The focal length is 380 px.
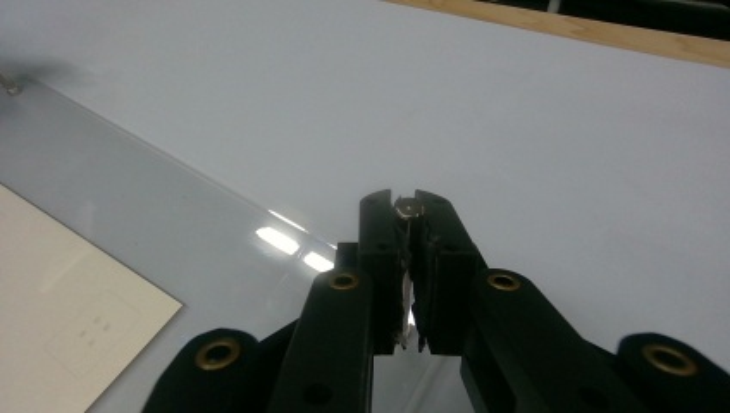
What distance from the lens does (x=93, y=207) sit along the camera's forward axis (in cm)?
18.4

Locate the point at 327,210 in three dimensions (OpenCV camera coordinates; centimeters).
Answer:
(-1.7, 0.2, 17.3)

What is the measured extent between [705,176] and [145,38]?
383 mm

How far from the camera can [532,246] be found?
0.153 metres

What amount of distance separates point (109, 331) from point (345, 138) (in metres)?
0.137

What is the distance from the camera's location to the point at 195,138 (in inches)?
8.42

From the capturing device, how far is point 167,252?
0.163 m

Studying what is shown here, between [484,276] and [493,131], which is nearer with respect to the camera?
[484,276]

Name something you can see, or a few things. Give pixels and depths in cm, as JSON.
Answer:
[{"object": "similar stud", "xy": [408, 207], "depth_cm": 9.8}]

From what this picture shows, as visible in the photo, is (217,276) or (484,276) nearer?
(484,276)

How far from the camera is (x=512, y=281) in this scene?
71mm

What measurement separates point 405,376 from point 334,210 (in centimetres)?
7.8

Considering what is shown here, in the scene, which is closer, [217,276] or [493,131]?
[217,276]

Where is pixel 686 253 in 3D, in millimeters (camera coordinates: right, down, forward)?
(127, 19, 147)

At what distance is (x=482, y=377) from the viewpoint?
67mm

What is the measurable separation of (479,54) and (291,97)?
13.1cm

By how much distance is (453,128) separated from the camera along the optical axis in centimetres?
20.6

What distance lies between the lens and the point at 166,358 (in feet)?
0.435
